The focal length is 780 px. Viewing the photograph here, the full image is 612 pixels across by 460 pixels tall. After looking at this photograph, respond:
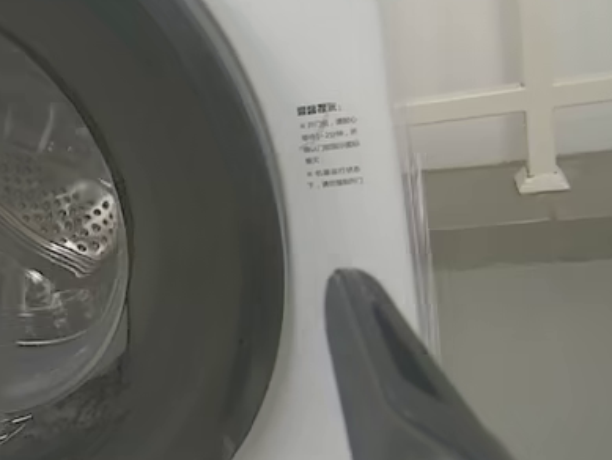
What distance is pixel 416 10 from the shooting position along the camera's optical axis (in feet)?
4.367

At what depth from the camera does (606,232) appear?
4.114 feet

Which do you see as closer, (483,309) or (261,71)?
(261,71)

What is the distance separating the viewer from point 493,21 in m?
1.341

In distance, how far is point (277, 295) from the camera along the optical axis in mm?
407

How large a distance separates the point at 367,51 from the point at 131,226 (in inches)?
6.22

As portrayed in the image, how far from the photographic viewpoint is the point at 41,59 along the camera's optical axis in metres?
0.393

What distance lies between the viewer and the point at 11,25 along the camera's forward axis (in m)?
0.388

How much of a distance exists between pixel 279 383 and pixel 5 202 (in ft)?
0.711

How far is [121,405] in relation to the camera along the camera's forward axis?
18.80 inches

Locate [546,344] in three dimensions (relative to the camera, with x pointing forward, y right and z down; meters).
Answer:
(1.082, 0.301, 0.147)

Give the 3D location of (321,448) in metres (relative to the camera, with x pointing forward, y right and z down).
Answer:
(0.492, 0.007, 0.135)

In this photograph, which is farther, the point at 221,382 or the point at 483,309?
the point at 483,309

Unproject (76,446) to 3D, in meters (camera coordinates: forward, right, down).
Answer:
(0.493, -0.152, 0.143)

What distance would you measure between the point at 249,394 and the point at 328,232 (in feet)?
0.328

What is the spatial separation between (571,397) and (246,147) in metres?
0.724

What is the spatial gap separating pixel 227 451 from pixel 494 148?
3.561 feet

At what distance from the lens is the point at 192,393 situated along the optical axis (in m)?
0.448

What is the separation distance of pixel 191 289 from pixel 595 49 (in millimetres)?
1143

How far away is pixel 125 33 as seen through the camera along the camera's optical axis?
36.3 cm
